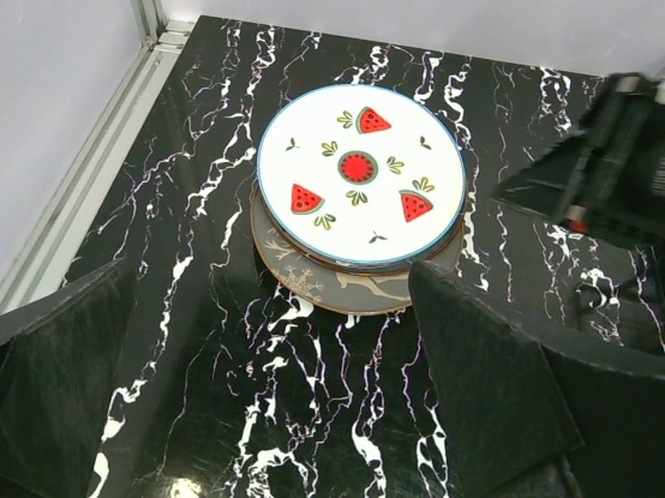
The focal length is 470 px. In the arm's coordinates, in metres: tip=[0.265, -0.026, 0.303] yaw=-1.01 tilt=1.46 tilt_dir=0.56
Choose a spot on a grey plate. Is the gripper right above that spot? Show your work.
Grey plate: pixel (361, 294)
Going straight down, the gripper lands at: (275, 431)
Gap right in the image ≈ 0.079 m
Gap up in the image ≈ 0.115 m
Image right, in the arm's axes = (cos(yaw), sin(yaw)) = (cos(-1.01), sin(-1.01)) = (0.532, -0.847)
Image up, in the arm's axes = (-sin(yaw), cos(yaw)) = (0.847, 0.532)
Move = gap right × image right + gap up × image up = 0.079 × (0.532, -0.847) + 0.115 × (0.847, 0.532) = (0.139, -0.006) m
Target = tip + move = (0.265, -0.026) + (0.139, -0.006) = (0.404, -0.032) m
Distance to move = √(0.139² + (-0.006)²) = 0.139 m
Lined up (within 0.02 m)? 0.139 ≥ 0.02, so no
